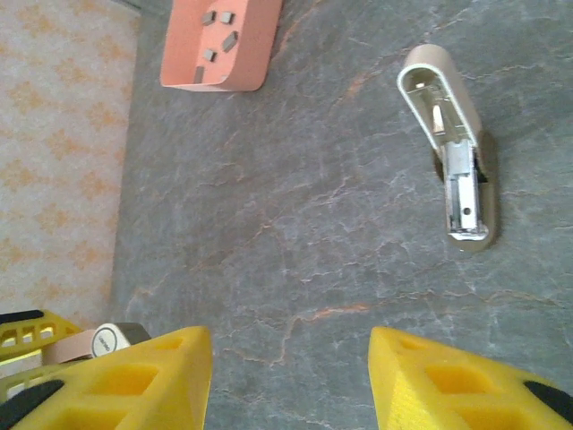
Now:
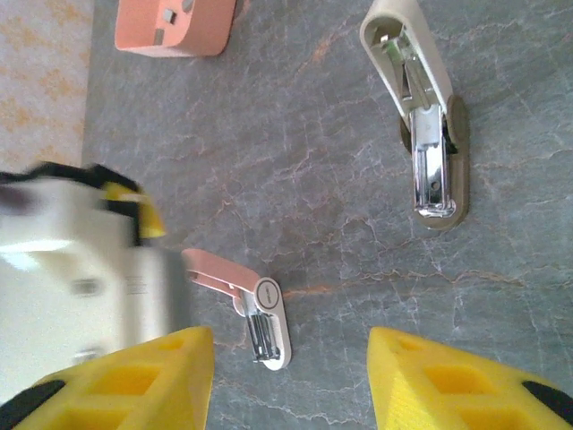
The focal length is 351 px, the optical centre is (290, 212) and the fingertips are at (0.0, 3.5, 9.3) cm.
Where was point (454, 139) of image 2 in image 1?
[484, 169]
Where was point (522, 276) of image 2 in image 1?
[554, 295]
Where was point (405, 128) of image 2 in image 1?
[437, 159]
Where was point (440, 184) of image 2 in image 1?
[471, 210]
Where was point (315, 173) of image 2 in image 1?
[351, 199]
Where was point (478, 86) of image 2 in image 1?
[505, 121]
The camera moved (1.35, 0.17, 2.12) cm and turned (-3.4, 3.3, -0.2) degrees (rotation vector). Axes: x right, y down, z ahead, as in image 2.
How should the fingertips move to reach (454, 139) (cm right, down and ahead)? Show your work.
Match in image 1: (484, 169)
Lens distortion: small
With the camera's turn undone = (484, 169) rotated by (3.4, -3.3, 0.2) degrees = (460, 150)
Shift in y = 150 - 139 = 11 px
Pixels from centre = 150 - 212 = -62 px
Depth = (focal length × move down - pixels from centre × move ahead) / shift = (351 × 0.17 - (-62) × 2.12) / 11 = (59.67 - (-131.44)) / 11 = 191.11 / 11 = 17.4 cm
Right of the camera = (x - centre x) × depth / focal length = (454 - 290) × 17.4 / 351 = 8.1 cm
Down from the camera = (y - centre y) × depth / focal length = (139 - 212) × 17.4 / 351 = -3.6 cm
Offset = (right, down, depth) - fingertips = (8.1, -3.6, 17.4) - (0.0, 3.5, 9.3) = (8.1, -7.1, 8.1) cm
Would closing now pinch that exact spot? no
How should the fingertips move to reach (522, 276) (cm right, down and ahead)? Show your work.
Match in image 1: (554, 295)
Lens distortion: small
With the camera's turn undone = (554, 295) rotated by (3.4, -3.3, 0.2) degrees = (521, 271)
Shift in y = 271 - 276 = -5 px, too small to triangulate
Depth by eye ≈ 15.9 cm
Right of the camera ≈ 10.7 cm
Down from the camera ≈ 2.9 cm
Offset = (right, down, depth) - fingertips = (10.7, 2.9, 15.9) - (0.0, 3.5, 9.3) = (10.7, -0.6, 6.6) cm
Would closing now pinch that exact spot? no
